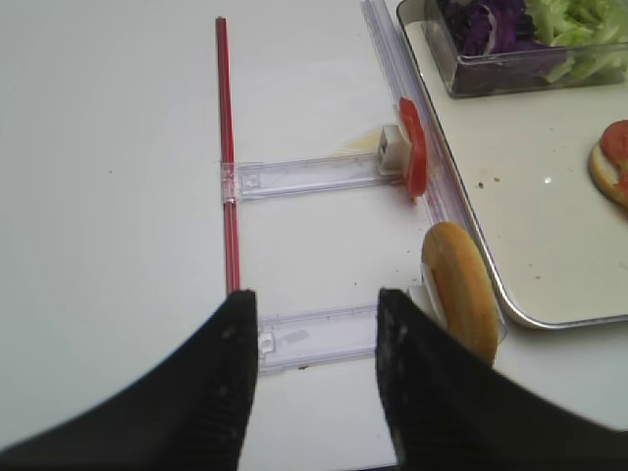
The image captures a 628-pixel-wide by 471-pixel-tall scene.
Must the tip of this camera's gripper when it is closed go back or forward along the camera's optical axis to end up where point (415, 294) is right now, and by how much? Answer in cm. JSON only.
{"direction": "forward", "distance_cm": 18.1}

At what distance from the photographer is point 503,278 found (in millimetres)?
357

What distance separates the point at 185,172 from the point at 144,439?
1.220 feet

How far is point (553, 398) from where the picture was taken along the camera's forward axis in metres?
0.311

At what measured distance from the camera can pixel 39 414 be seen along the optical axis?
0.308 metres

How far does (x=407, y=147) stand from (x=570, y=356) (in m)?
0.182

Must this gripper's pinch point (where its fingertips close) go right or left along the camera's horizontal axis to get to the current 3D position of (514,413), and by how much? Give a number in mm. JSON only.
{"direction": "right", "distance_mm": 26}

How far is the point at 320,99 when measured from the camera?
46.1 cm

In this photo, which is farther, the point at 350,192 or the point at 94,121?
the point at 94,121

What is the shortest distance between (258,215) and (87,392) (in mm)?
171

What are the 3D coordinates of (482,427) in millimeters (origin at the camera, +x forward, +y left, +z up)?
(61, -21, -27)

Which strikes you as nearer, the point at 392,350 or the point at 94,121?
the point at 392,350

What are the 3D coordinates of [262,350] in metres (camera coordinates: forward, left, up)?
(0.328, 0.036, -0.094)

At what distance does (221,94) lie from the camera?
465 millimetres

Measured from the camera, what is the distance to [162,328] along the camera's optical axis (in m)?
0.338

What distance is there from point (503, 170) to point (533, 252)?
0.262ft

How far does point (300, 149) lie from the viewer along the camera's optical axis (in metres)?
0.427

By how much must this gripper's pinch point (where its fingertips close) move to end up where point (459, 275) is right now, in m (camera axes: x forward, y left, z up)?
(0.143, -0.078, -0.006)

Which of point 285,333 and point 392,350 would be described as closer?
point 392,350

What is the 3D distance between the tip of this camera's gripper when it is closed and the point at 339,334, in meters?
0.222

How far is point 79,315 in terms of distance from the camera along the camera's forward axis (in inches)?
13.53

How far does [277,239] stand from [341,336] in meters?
0.091

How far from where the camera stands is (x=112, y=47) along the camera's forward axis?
504 mm

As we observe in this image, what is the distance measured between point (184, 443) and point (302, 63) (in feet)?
1.533

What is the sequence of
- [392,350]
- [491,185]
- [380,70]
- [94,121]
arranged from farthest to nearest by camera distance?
[380,70] > [94,121] > [491,185] > [392,350]

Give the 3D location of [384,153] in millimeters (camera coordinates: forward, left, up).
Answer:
(389, -56, 48)

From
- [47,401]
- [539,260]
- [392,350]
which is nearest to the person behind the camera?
[392,350]
